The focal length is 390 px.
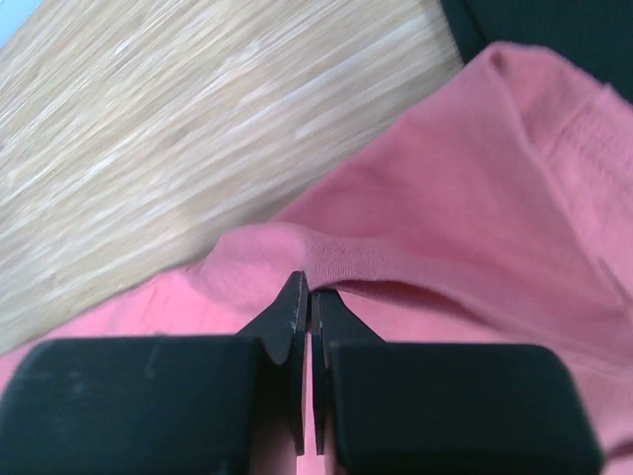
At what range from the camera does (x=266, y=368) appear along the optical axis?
0.136 feet

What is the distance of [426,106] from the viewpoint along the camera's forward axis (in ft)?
0.52

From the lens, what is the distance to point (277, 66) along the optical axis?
19.7cm

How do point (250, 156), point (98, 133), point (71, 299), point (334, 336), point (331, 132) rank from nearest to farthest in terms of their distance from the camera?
point (334, 336), point (331, 132), point (250, 156), point (98, 133), point (71, 299)

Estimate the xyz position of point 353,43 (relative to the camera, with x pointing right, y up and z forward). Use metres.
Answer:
(0.017, 0.091, 0.181)

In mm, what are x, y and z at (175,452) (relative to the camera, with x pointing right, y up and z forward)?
(-11, -17, 30)

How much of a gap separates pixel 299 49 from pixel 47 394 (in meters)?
0.19

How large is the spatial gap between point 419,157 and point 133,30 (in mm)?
185

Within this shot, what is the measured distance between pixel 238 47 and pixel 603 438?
0.25 meters

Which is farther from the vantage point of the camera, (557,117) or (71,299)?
(71,299)

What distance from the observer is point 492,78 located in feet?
0.44

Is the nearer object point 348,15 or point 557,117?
point 557,117

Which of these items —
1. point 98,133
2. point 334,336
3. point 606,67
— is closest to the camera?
point 334,336

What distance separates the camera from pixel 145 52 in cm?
22.5

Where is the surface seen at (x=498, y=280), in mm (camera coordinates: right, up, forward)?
(78, -19, 165)

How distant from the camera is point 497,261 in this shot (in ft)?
0.54

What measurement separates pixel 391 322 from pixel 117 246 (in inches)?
7.72

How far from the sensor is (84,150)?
26.1cm

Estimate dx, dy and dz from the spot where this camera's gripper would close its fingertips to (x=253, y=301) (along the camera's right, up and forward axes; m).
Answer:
(-0.034, -0.019, 0.071)

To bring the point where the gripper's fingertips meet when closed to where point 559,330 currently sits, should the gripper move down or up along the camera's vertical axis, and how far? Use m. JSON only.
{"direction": "down", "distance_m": 0.021}

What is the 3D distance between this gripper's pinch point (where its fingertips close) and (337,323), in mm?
55

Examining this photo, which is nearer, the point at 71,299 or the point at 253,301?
the point at 253,301

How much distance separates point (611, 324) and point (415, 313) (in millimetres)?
77

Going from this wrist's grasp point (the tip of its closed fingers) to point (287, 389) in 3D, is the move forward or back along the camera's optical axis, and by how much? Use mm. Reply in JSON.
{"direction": "back", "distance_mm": 99}

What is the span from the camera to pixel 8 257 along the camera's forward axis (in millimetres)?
322

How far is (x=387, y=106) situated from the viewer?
0.595 feet
